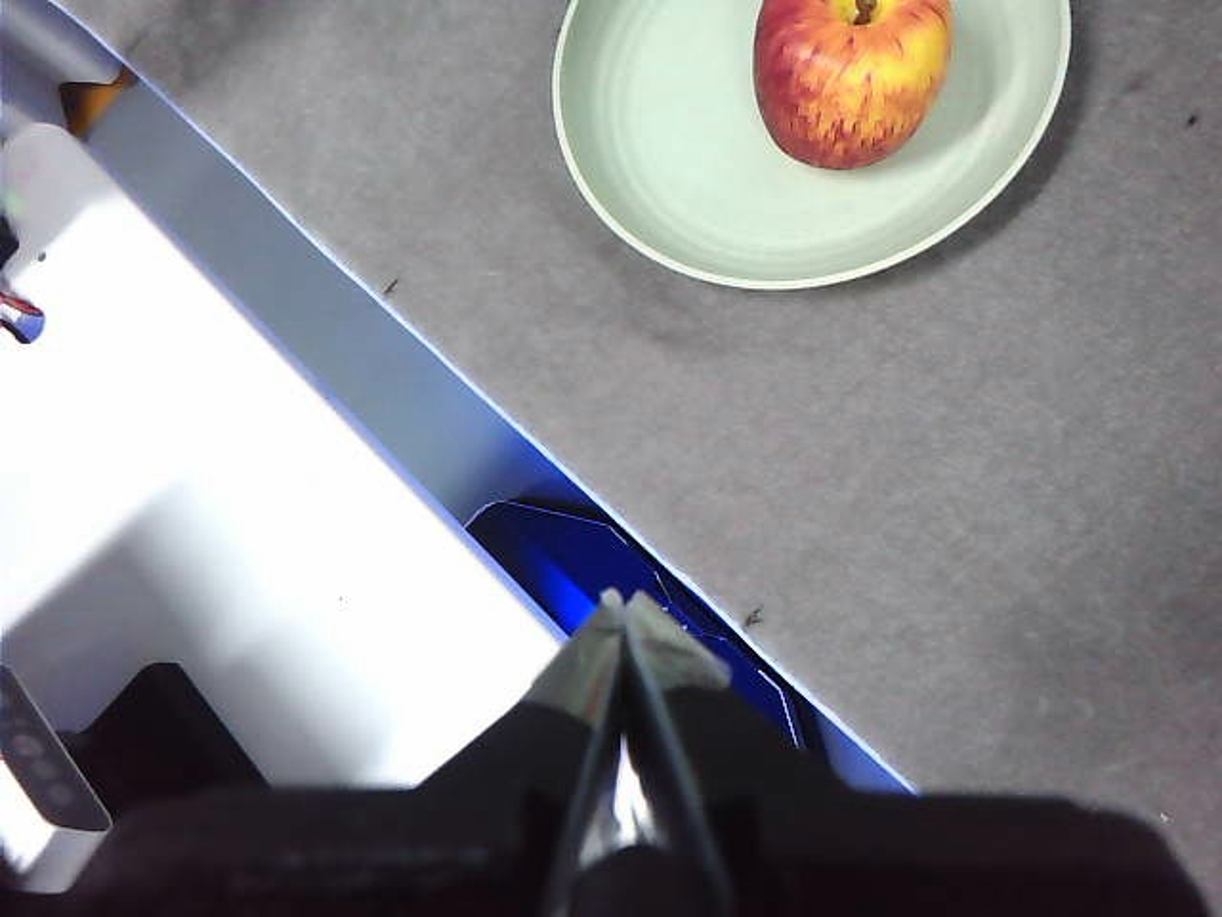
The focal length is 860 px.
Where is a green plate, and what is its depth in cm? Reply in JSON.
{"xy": [673, 157], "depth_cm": 37.3}
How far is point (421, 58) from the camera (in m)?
0.416
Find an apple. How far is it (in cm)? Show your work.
Position in the image: (850, 71)
Opposite edges: (755, 85), (940, 85)
Span in pixels = 940 − 755 = 185 px
Real span ≈ 6.4 cm
Distance from the camera = focal length × real span ÷ span in pixels = 860 × 6.4 ÷ 185 = 29.8 cm
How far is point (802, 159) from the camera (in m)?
0.335
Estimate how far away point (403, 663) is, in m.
0.363
